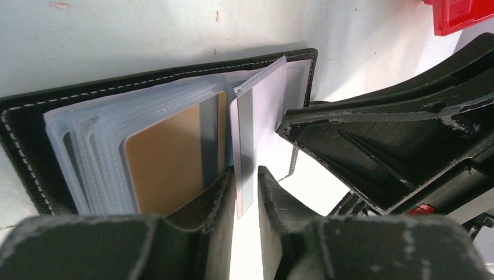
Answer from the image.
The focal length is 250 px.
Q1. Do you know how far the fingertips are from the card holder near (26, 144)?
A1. Approx. 10.0 cm

